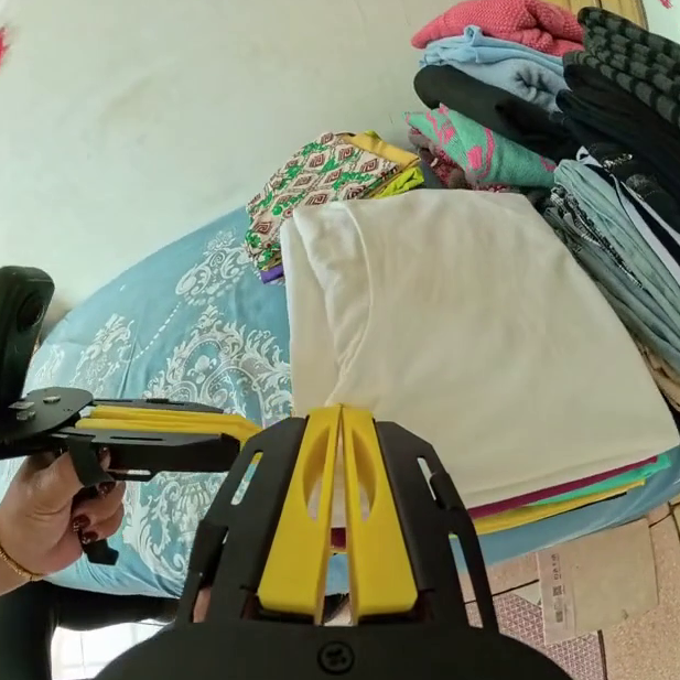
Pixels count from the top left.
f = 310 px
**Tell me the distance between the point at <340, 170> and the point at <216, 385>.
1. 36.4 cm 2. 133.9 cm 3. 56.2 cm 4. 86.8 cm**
3

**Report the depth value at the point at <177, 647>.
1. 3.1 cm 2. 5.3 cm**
1

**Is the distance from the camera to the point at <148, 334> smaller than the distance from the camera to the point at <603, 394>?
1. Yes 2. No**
2

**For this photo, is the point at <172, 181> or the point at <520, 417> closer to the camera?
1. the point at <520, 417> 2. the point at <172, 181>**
1

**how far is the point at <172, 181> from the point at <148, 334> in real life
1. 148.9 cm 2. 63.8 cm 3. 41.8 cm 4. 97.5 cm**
2

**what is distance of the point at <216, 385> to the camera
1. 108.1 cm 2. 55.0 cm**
2

